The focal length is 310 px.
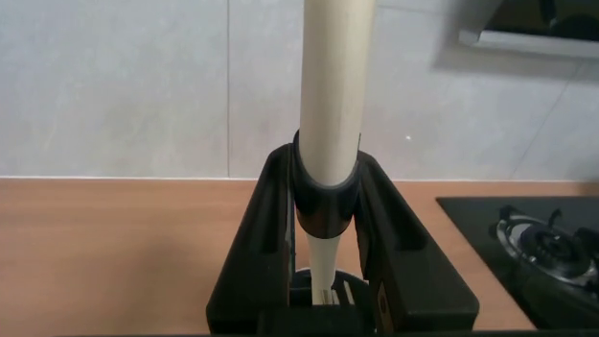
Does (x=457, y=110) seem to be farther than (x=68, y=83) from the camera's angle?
Yes

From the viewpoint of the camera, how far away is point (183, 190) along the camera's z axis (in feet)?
2.15

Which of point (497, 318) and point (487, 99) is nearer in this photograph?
point (497, 318)

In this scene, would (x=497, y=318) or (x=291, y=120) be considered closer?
(x=497, y=318)

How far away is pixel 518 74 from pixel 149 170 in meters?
0.88

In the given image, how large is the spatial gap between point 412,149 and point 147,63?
62.8 centimetres

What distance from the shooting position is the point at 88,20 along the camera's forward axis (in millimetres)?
528

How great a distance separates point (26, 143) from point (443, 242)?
2.934 ft

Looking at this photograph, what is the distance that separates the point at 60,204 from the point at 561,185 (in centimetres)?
132.6

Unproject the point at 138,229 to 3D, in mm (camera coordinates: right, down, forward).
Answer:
(-287, 109, 550)

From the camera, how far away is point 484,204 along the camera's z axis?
2.619 feet

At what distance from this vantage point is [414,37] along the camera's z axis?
0.63 m

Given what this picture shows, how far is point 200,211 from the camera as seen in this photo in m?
0.61

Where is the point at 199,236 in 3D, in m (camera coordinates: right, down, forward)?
(-0.181, 0.123, 0.562)

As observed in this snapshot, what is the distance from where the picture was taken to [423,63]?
66.3cm

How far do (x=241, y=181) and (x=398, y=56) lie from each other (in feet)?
1.41

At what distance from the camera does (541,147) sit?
875 mm

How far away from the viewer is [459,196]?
32.20 inches

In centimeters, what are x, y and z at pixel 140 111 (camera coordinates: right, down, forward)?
(-32.4, -11.5, 63.2)

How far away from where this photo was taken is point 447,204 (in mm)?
771

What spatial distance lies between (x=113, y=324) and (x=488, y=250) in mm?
698
